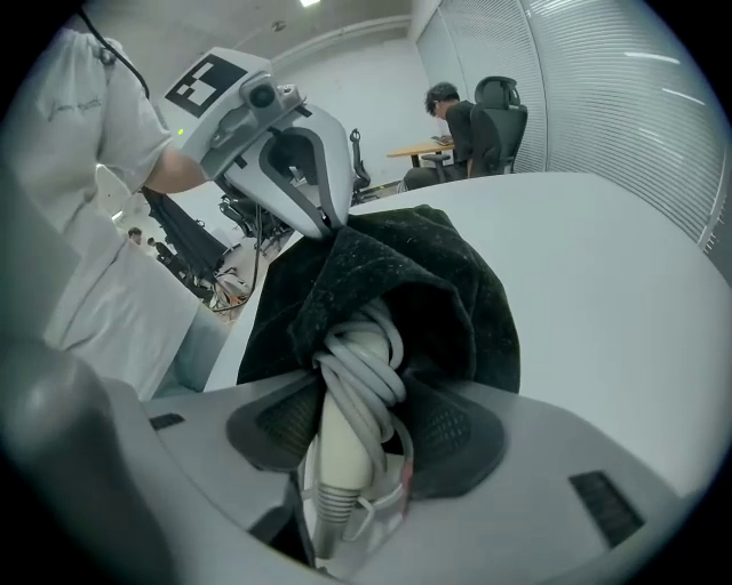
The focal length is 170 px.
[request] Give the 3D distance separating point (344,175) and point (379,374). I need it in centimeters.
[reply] approximately 12.5 centimeters
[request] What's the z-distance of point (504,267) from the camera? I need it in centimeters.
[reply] approximately 15.5 centimeters
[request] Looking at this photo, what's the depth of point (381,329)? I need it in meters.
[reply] approximately 0.087 meters
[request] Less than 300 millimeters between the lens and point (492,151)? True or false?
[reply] false
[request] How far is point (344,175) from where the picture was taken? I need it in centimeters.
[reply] approximately 10.6 centimeters
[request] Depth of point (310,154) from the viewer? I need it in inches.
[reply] approximately 4.6 inches
